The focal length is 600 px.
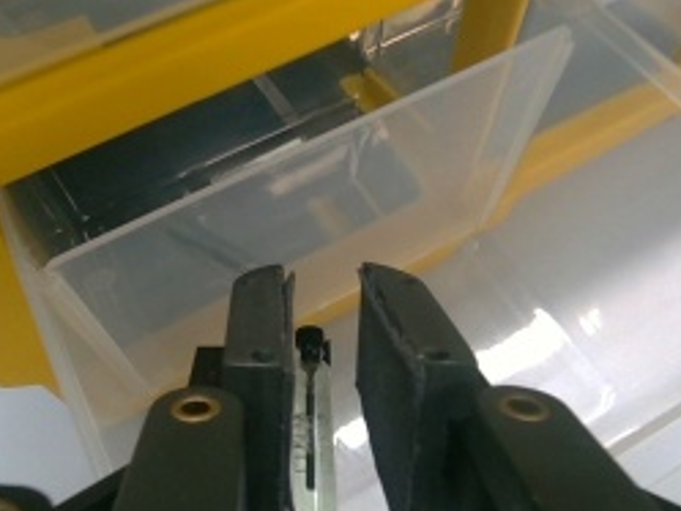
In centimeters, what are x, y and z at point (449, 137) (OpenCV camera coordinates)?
(2.4, -2.6, 13.7)

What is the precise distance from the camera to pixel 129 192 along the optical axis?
0.193 m

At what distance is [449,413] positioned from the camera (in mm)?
78

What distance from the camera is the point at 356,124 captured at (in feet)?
0.376

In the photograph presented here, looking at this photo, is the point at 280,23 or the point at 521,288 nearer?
the point at 280,23

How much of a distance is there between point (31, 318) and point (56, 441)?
0.085 metres

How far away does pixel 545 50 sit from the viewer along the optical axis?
0.426 ft

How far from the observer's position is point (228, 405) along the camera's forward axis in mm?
71

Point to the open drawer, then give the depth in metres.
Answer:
(556, 241), 0.222 metres

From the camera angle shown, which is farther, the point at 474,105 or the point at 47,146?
the point at 474,105

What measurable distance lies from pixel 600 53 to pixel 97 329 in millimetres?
117

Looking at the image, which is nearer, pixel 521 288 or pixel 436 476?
pixel 436 476

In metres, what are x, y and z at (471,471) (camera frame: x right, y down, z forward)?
(0.016, 0.026, 0.073)

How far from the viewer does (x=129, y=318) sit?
0.406ft

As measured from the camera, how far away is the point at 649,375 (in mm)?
199

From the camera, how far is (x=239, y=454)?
63mm

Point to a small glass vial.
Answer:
(313, 427)

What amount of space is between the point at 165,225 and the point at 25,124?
0.030m

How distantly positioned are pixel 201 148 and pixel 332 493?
0.124m
